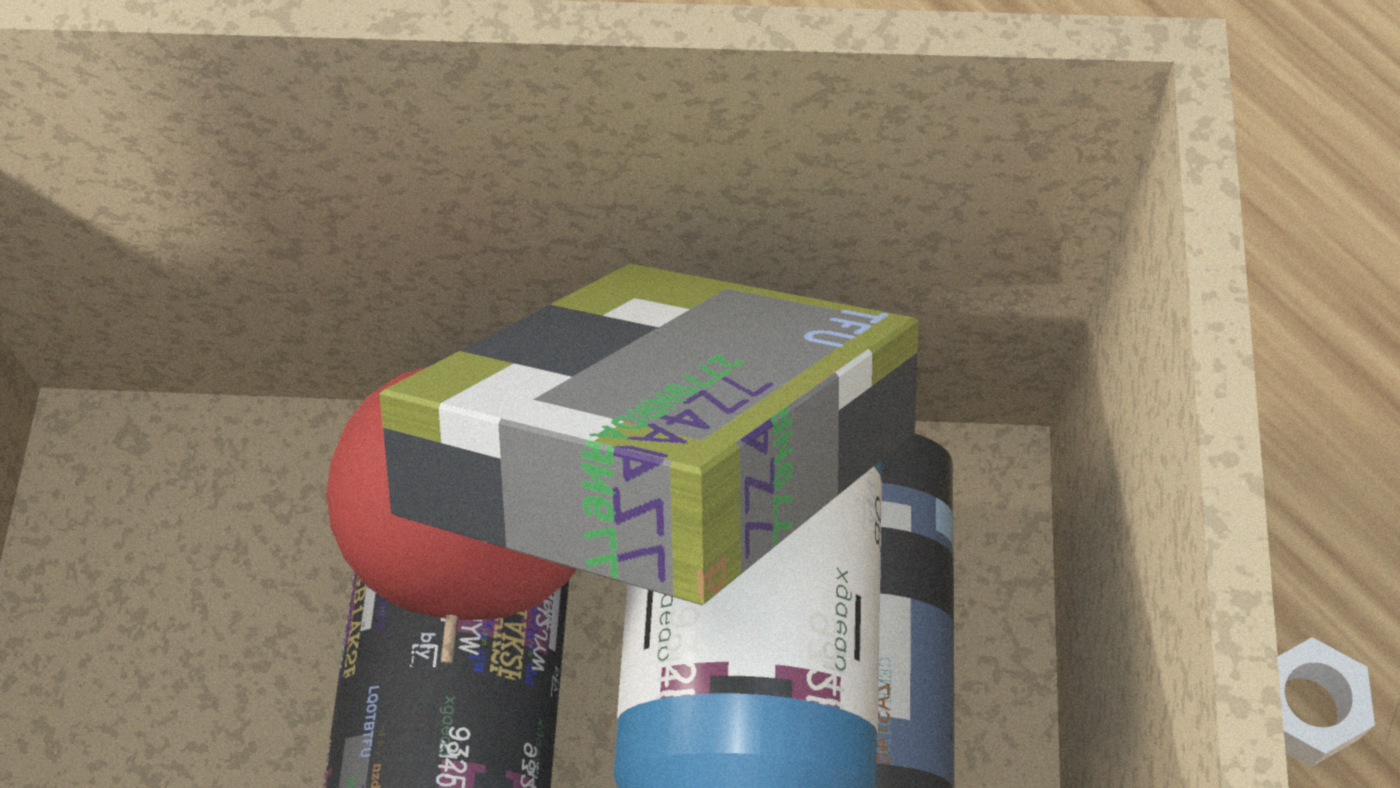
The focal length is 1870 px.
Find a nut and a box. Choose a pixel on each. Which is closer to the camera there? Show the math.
Nut: at (1342, 689), depth: about 46.8 cm
Box: at (652, 426), depth: about 33.0 cm
Depths: 33.0 < 46.8
Closer: box
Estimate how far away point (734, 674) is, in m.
0.381
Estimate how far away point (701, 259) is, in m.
0.436
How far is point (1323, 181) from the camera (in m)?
0.542
